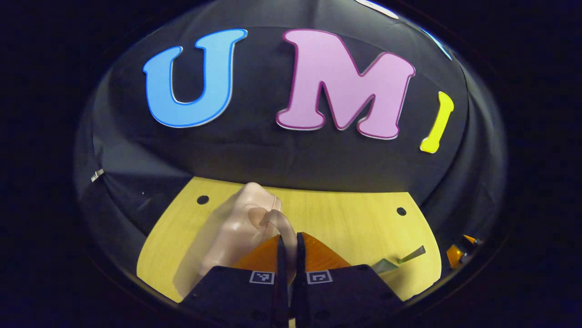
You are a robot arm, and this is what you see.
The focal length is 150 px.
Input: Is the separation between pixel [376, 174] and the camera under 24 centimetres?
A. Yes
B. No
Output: B
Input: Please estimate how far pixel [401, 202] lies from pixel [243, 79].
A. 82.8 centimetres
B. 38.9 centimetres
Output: A
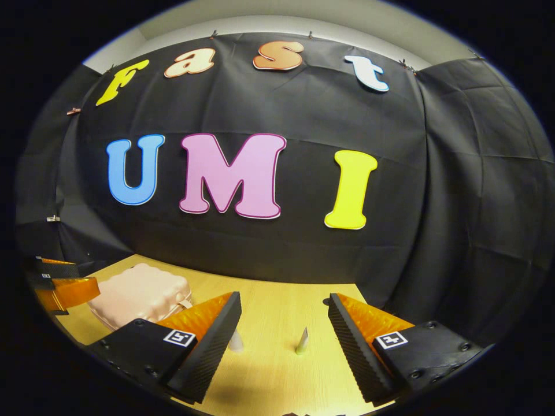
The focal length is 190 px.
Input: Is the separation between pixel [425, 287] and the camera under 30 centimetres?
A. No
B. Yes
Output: A
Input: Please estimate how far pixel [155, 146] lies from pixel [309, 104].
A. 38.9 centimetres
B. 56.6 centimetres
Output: B
